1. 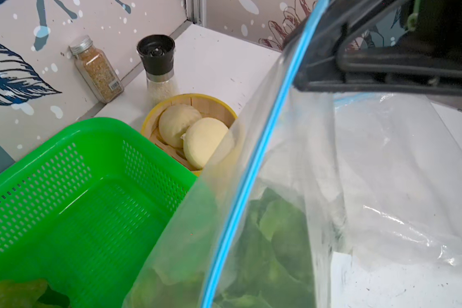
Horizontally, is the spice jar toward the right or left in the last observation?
Left.

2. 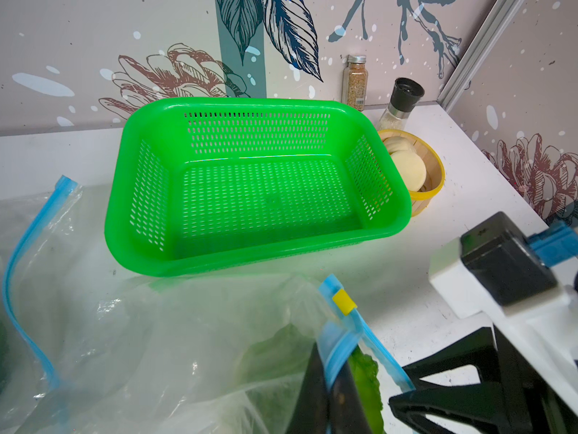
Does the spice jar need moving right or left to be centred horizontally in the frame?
Left.

